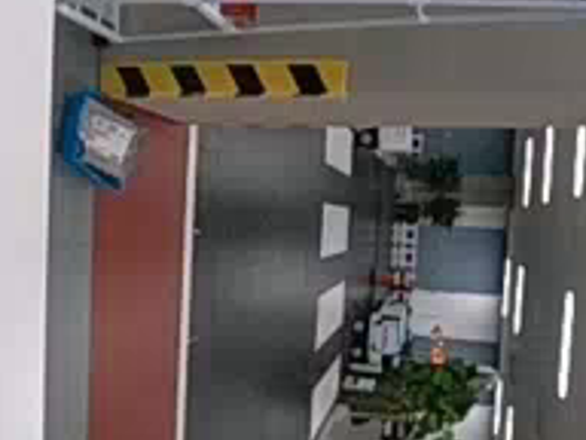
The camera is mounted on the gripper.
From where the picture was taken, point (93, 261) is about 2278 mm away.
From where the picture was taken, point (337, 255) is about 7711 mm away.
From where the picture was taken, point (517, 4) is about 1621 mm away.
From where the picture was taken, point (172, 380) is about 3066 mm away.
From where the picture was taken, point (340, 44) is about 1961 mm away.
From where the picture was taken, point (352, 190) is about 8805 mm away.
